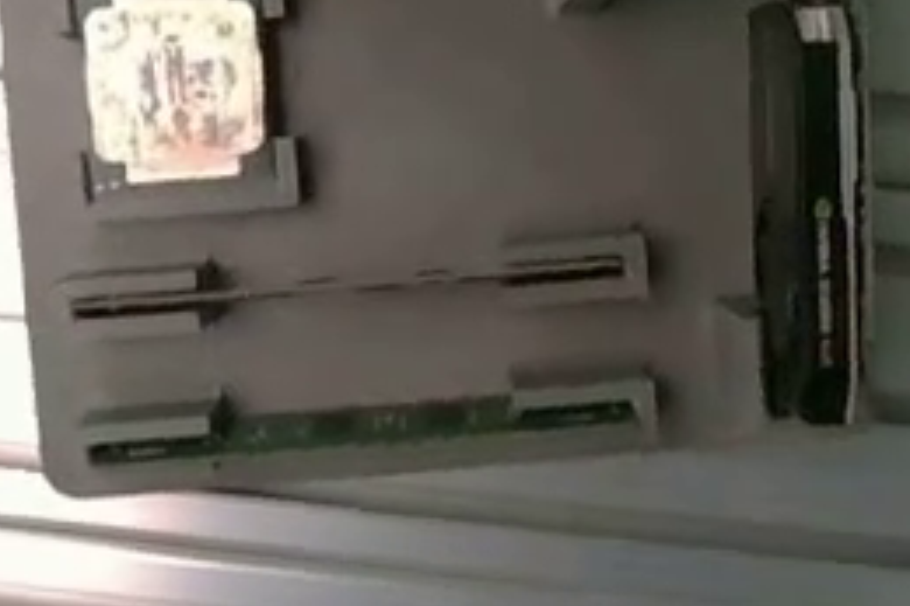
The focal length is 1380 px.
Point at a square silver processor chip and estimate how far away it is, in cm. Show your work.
Location: (173, 50)
Edge pixels: (90, 88), (264, 73)
Size in pixels = sqrt((264 - 90)**2 + (88 - 73)**2) = 175 px
True size ~ 4.3 cm
Depth = focal length * true size / size in pixels = 1380 * 4.3 / 175 = 33.9 cm
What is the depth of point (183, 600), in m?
0.37
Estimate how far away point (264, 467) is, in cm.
36.4
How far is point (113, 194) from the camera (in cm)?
34.6
